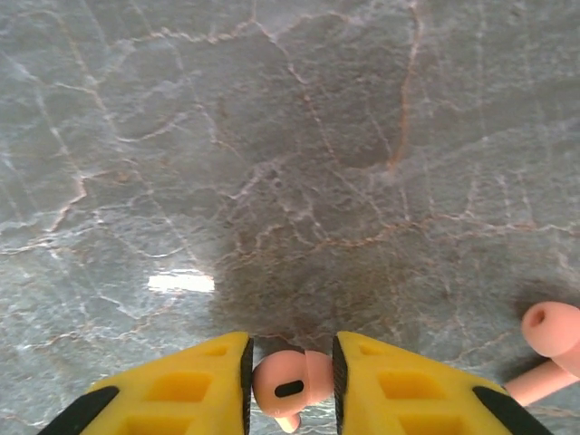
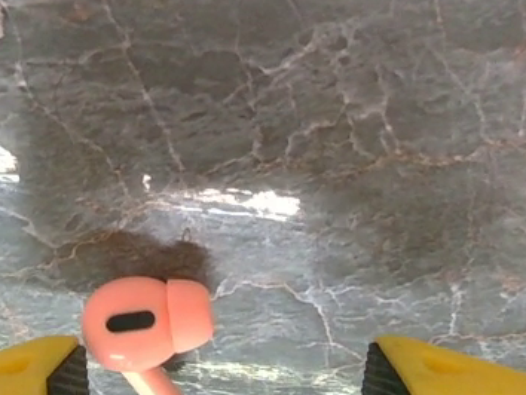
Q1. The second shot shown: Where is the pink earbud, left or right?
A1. left

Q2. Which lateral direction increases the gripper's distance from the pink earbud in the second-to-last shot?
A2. left

